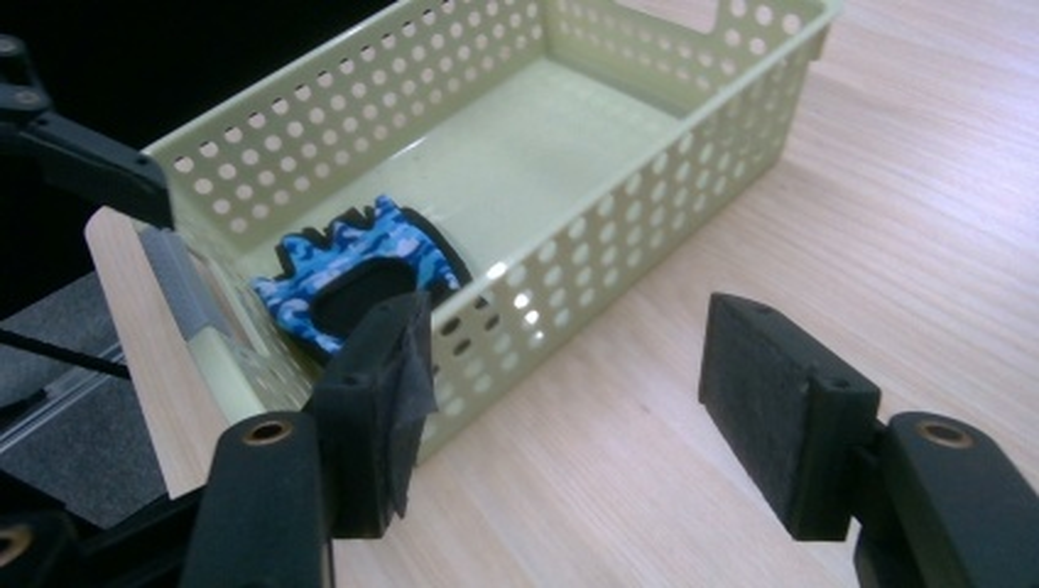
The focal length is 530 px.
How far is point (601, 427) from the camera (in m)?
0.224
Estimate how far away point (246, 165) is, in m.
0.304
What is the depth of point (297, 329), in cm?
24.2
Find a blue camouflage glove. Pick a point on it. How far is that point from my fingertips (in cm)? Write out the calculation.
Where the fingertips would meet: pixel (560, 335), depth ≈ 11.2 cm
Blue camouflage glove: pixel (381, 256), depth ≈ 27.3 cm
Forward = object depth − fingertip depth = 27.3 − 11.2 = 16.1 cm
Right of the fingertips ≈ -7.9 cm
Down from the fingertips ≈ -2.9 cm
Straight-line distance = √(forward² + right² + down²) = √(16.1² + (-7.9)² + (-2.9)²) = 18.2 cm
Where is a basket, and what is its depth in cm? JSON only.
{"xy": [564, 123], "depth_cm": 34.2}
